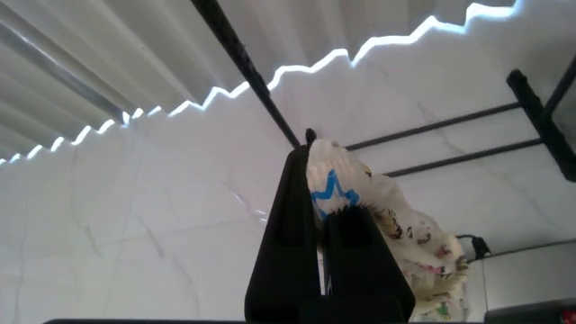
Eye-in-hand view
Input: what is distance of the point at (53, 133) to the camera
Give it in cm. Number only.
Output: 170.2
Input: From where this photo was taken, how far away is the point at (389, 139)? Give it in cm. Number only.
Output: 105.6
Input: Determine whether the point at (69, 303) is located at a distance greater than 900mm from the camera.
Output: Yes.
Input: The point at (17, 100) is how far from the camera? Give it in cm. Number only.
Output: 147.1
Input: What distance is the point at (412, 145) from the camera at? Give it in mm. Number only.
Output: 1020
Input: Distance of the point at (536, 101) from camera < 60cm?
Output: No.
